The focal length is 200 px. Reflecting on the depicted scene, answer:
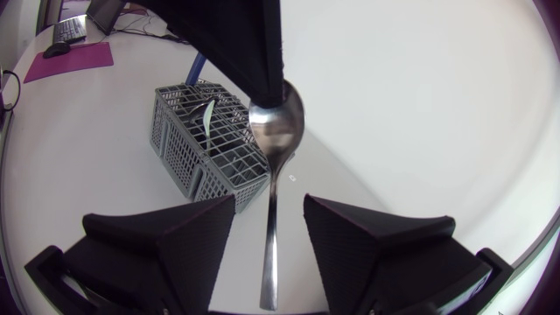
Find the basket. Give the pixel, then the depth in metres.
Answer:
[206,144], 0.248 metres

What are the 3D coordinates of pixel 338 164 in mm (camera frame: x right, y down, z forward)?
(225, 56, 653)

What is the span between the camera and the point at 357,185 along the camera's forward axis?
60.9 cm

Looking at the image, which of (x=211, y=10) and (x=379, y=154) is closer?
(x=211, y=10)

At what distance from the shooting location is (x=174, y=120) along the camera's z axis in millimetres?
258

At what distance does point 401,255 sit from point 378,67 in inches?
25.55

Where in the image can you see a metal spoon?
(273, 131)

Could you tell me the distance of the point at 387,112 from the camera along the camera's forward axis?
1.819 ft

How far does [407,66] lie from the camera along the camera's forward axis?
0.474 m

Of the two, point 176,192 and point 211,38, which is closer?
point 211,38

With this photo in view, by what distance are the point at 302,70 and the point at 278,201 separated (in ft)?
1.648

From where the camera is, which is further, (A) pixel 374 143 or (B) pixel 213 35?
(A) pixel 374 143

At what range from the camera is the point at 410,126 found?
515 mm

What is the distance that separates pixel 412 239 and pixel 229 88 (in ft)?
2.288

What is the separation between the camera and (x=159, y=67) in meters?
0.554

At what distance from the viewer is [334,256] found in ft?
0.215

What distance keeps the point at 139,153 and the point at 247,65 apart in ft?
1.011

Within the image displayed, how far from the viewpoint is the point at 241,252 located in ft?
0.919

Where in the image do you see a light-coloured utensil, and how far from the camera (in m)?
(207, 114), 0.254 m

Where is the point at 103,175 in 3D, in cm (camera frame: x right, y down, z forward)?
(-27.6, 4.6, 23.8)
